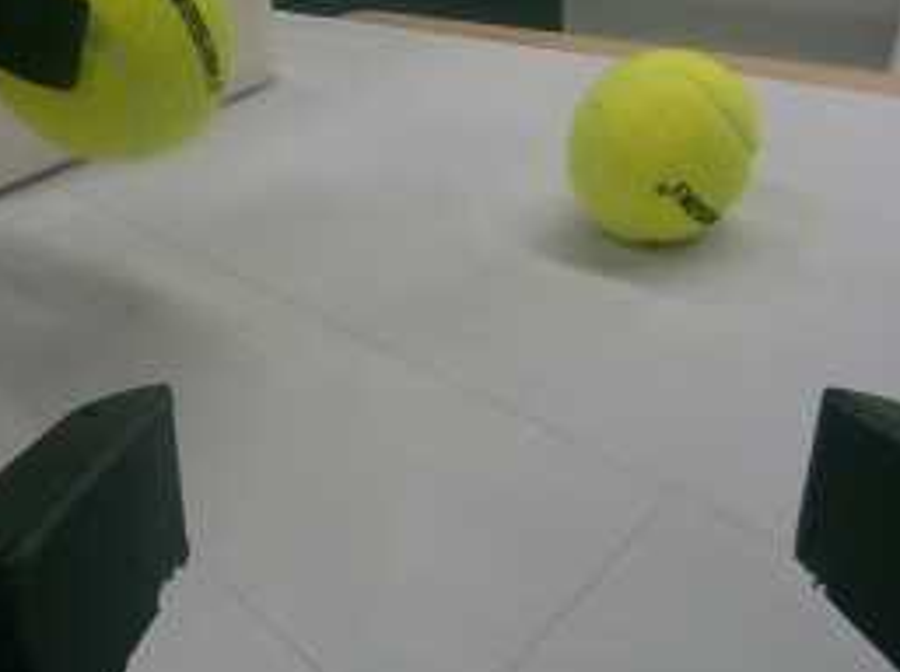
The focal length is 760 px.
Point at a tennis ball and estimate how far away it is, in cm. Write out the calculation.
Position in the image: (663, 134)
Opposite edges: (569, 145), (758, 145)
Apparent span = 758 - 569 = 189 px
Real span: about 6.2 cm
Depth = focal length * real span / apparent span = 760 * 6.2 / 189 = 24.9 cm
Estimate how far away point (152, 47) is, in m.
0.198
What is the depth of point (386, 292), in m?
0.280
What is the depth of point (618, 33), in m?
1.733
